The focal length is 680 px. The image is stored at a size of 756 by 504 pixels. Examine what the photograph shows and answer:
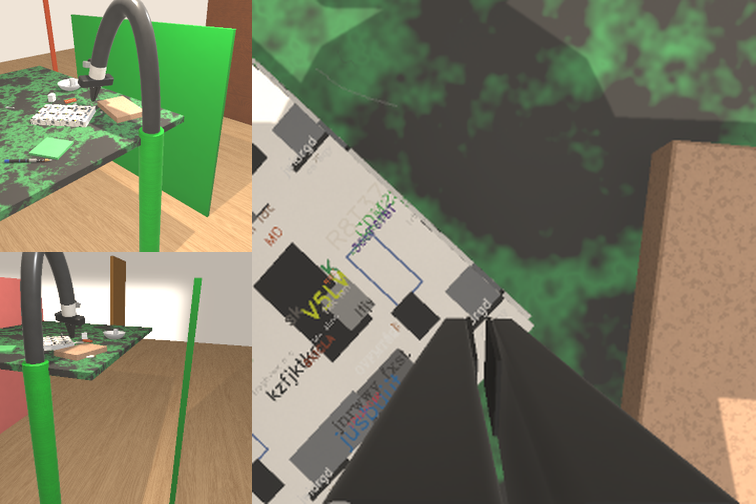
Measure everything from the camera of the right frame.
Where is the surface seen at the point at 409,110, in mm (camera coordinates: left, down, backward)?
(26, -38, -183)

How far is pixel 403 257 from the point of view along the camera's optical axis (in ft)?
0.527

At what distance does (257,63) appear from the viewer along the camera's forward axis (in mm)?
182

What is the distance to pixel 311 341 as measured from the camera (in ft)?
0.528

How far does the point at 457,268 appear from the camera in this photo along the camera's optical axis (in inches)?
6.32

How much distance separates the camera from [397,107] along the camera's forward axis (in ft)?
0.601

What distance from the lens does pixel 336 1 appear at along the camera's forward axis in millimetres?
183

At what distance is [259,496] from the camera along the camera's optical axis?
0.530ft

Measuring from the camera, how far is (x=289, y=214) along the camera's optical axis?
0.161 m

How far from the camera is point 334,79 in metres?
0.183
